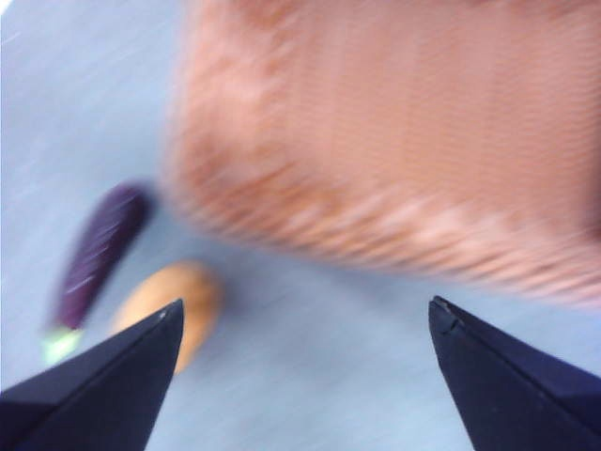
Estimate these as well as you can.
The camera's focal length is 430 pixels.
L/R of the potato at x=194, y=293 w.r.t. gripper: left
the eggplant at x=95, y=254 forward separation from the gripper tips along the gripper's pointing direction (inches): 8.6
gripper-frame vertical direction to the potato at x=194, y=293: down
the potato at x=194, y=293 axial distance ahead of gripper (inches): 6.6
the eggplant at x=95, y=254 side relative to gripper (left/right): left
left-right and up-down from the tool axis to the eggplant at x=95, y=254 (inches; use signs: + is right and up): -7.1, -3.1
